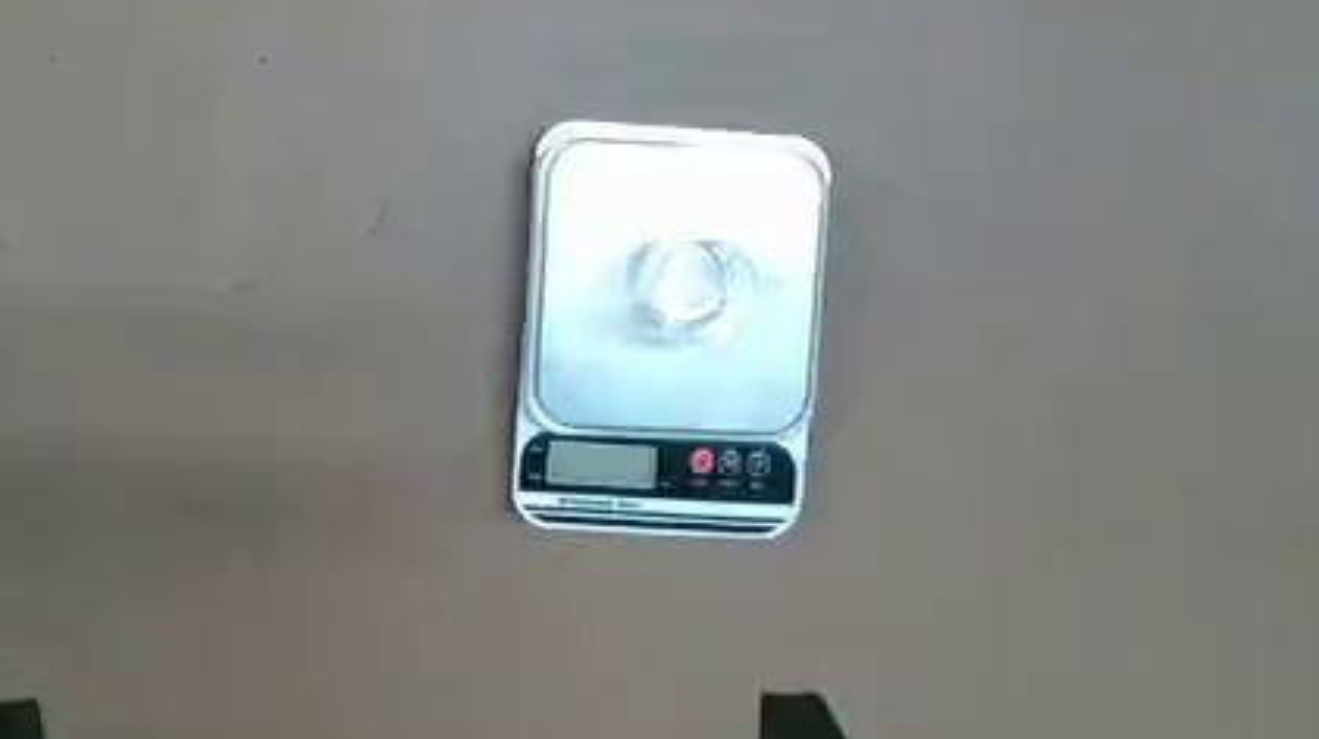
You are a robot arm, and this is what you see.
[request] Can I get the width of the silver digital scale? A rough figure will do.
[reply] 141mm
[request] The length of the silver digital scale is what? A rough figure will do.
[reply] 201mm
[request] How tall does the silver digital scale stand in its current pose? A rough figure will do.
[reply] 33mm
